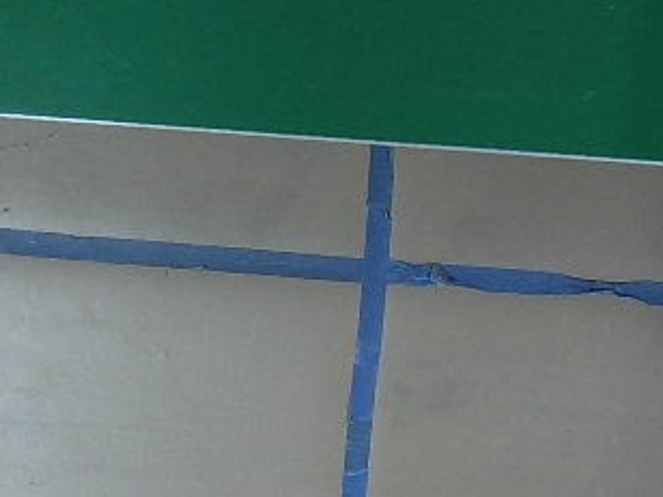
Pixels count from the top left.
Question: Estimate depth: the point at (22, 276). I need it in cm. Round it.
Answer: 41 centimeters

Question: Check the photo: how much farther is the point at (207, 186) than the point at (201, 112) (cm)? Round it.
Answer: 7 centimeters

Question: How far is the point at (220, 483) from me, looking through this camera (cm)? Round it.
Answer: 42 centimeters

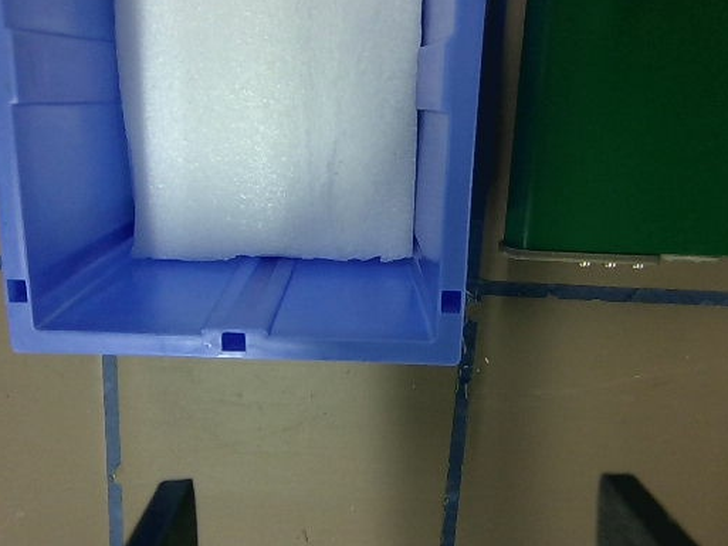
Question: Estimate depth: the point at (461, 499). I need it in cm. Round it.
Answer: 47 centimeters

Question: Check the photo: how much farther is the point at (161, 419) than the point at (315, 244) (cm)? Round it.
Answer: 7 centimeters

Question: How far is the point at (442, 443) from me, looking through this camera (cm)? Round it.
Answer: 46 centimeters

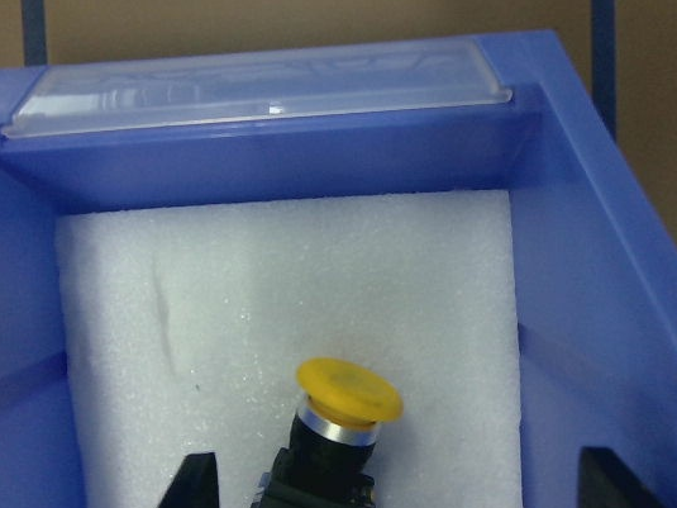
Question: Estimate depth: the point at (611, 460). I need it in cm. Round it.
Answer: 13 centimeters

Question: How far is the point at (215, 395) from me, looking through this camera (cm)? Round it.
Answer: 22 centimeters

